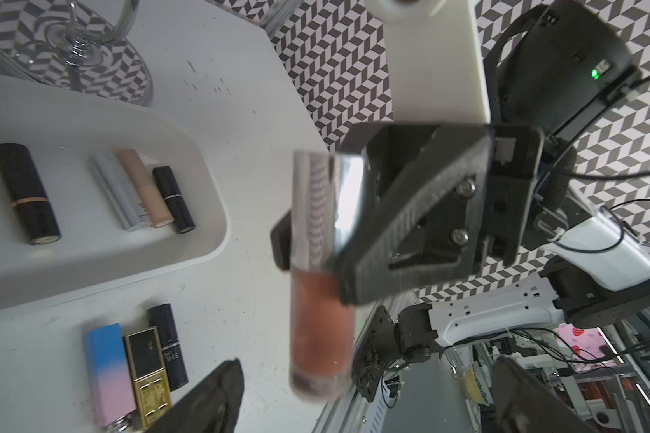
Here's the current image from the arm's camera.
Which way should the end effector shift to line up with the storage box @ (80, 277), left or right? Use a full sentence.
To bring the tool in line with the storage box @ (80, 277), nudge it left.

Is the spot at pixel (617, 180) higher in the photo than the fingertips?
Yes.

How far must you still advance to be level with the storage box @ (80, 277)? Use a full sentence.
The approach-axis offset between the TCP and the storage box @ (80, 277) is 12.7 centimeters.

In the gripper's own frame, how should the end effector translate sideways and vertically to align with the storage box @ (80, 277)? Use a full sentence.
Aligning the claw with the storage box @ (80, 277) in gripper coordinates takes 25.0 centimeters to the left and 6.5 centimeters down.

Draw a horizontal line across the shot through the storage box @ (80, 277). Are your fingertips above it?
No.

